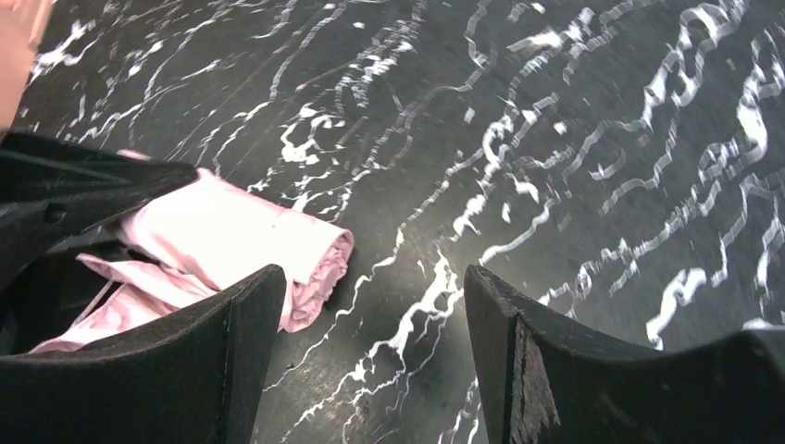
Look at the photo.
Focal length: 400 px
do i go right to grab the pink roll located at (240, 240)? True or false?

False

Estimate how much forward motion is left before the fingertips draw even with the pink roll located at (240, 240). Report lengths in millimetres.

36 millimeters

